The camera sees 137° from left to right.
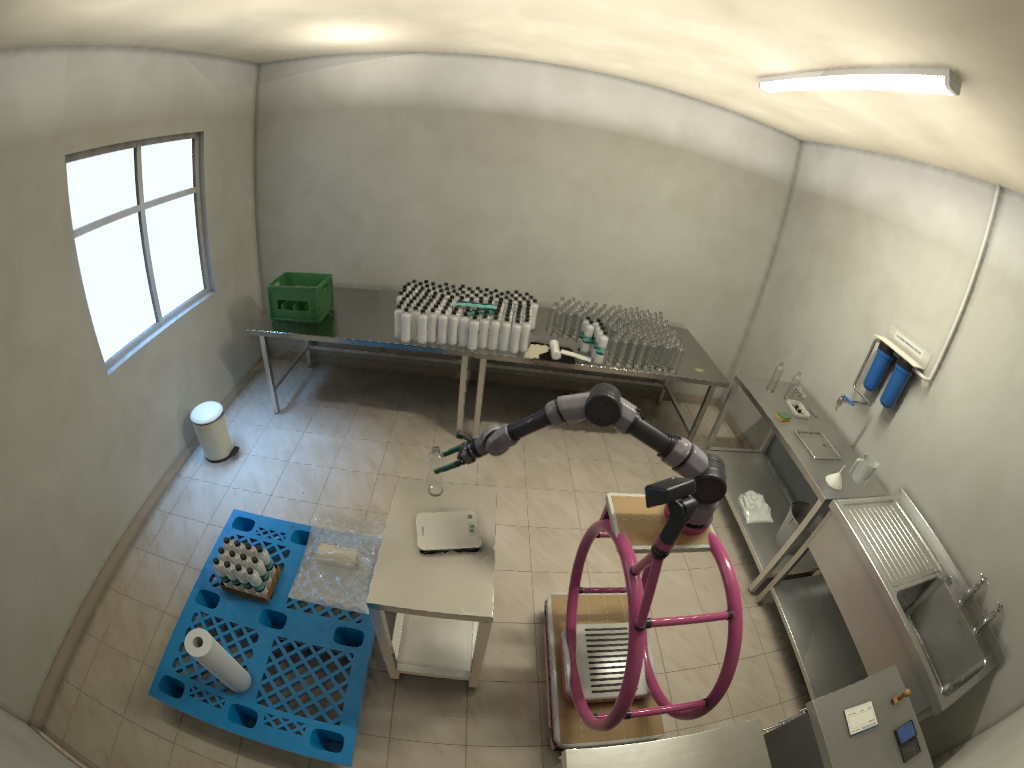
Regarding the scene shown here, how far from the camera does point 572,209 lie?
9.940 ft

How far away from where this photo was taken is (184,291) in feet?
7.598

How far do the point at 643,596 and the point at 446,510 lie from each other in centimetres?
80.9

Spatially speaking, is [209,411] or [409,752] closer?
[409,752]

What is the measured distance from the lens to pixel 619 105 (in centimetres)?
258.6

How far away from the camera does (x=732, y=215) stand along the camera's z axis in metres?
2.999

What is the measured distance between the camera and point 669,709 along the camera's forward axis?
992mm

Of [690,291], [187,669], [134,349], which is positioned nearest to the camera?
[187,669]

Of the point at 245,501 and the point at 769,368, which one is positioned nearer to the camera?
the point at 245,501

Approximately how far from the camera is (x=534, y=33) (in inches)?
67.92

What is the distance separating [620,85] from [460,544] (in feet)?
10.133

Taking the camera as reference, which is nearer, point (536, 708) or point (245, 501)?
point (536, 708)

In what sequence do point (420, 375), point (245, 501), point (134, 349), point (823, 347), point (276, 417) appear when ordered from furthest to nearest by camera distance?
1. point (420, 375)
2. point (276, 417)
3. point (823, 347)
4. point (245, 501)
5. point (134, 349)

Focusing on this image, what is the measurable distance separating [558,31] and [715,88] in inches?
44.50

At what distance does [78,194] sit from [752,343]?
495.2 centimetres

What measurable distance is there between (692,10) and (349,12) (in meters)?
1.544

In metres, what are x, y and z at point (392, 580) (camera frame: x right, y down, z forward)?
(-0.386, 0.635, 1.243)

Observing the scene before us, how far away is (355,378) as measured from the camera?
141.64 inches

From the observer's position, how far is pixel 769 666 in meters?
1.707

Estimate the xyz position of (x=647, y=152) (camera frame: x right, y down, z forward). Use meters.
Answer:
(1.017, -1.738, 2.771)

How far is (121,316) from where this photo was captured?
172.0cm

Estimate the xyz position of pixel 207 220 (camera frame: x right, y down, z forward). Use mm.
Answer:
(-2148, -1153, 2322)

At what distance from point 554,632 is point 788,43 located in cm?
263.2
